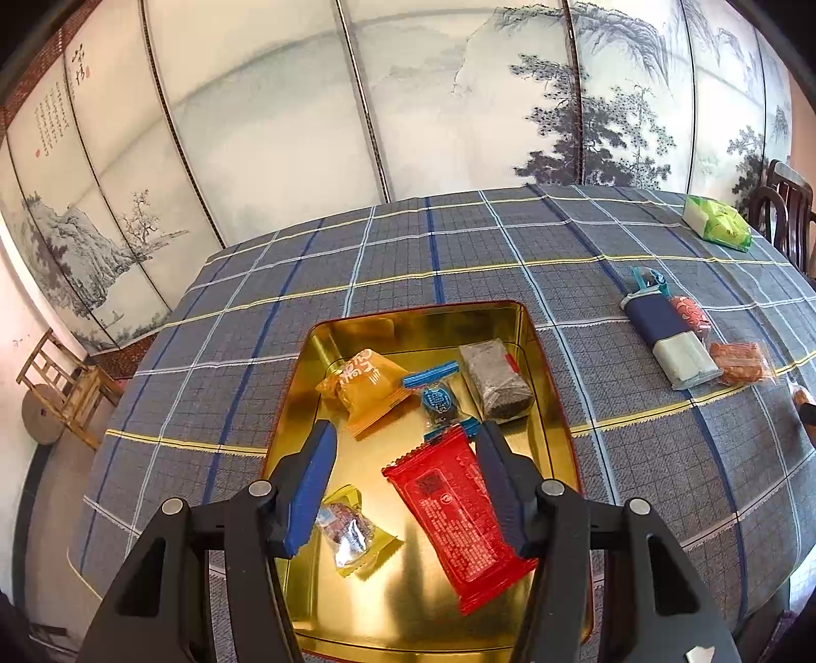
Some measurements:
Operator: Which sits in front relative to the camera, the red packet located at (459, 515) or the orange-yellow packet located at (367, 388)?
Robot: the red packet
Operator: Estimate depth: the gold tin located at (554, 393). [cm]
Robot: 17.2 centimetres
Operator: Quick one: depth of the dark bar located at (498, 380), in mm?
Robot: 210 millimetres
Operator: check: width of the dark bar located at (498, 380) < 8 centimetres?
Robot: yep
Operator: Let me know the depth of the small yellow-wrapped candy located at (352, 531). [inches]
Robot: 6.3 inches
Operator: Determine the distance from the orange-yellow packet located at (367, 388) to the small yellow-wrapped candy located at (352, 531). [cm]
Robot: 10.3 centimetres
